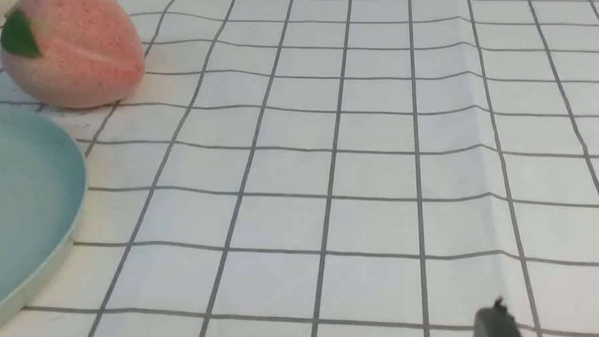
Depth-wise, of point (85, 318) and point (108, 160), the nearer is point (85, 318).
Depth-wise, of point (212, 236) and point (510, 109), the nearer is point (212, 236).
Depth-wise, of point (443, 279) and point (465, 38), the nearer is point (443, 279).
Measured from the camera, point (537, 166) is 0.329 meters away.
